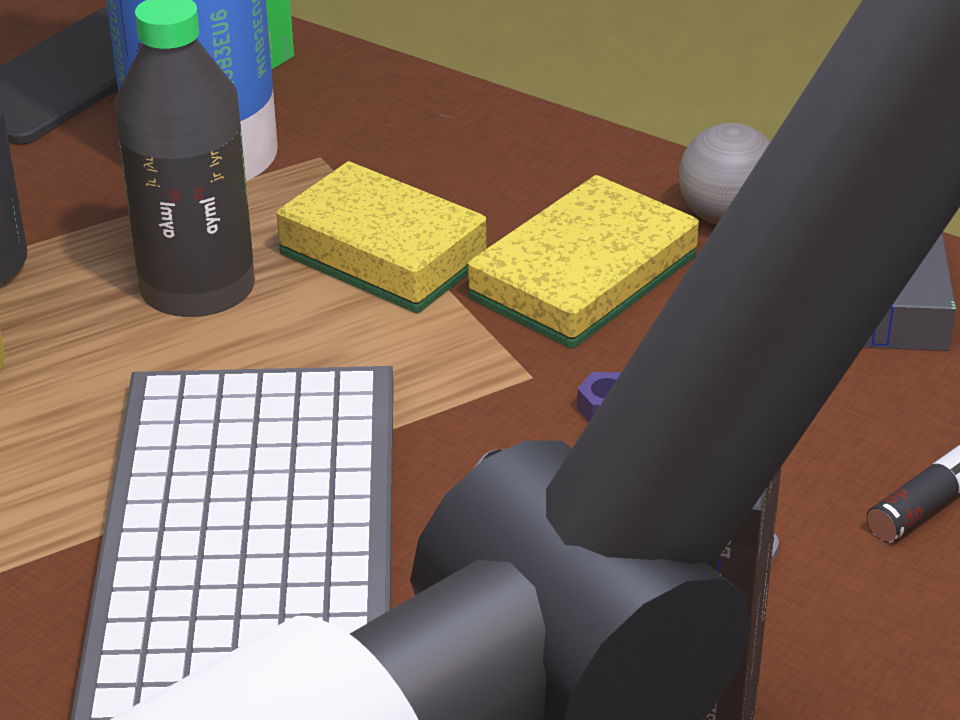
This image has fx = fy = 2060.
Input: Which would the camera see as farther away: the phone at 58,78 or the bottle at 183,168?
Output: the phone
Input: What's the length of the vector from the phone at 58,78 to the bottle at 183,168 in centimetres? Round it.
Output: ~28 centimeters
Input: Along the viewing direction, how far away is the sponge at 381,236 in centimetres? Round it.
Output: ~109 centimeters
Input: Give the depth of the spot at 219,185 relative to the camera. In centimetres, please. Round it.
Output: ~104 centimeters
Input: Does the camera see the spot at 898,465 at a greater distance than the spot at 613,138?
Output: no
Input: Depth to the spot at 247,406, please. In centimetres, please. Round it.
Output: ~100 centimeters
